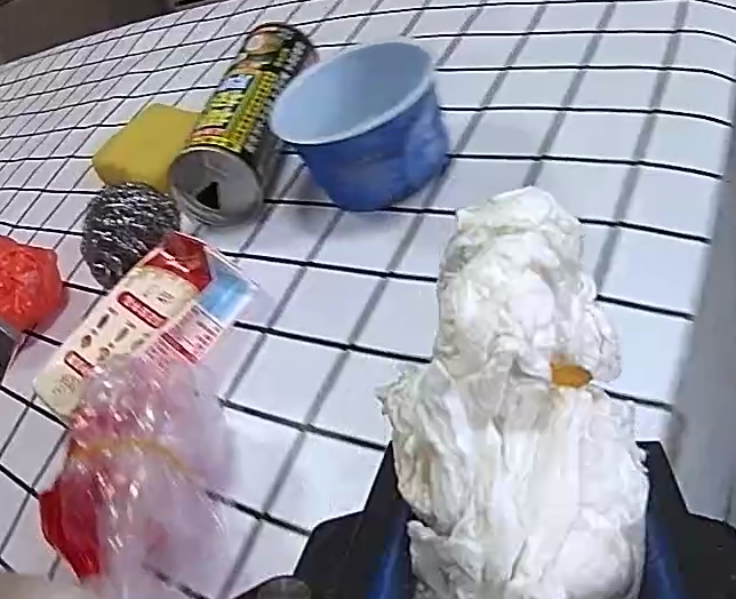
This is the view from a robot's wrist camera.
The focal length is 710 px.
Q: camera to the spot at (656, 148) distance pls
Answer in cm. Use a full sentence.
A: The picture puts the spot at (656, 148) at a depth of 29.4 cm.
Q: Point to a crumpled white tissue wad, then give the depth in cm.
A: (524, 409), 8.6 cm
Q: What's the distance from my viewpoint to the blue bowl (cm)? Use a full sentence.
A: The blue bowl appears at a camera distance of 29.8 cm.
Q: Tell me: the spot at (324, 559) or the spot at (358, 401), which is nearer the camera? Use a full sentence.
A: Of the two, the spot at (324, 559) and the spot at (358, 401), the one nearest the camera is the spot at (324, 559).
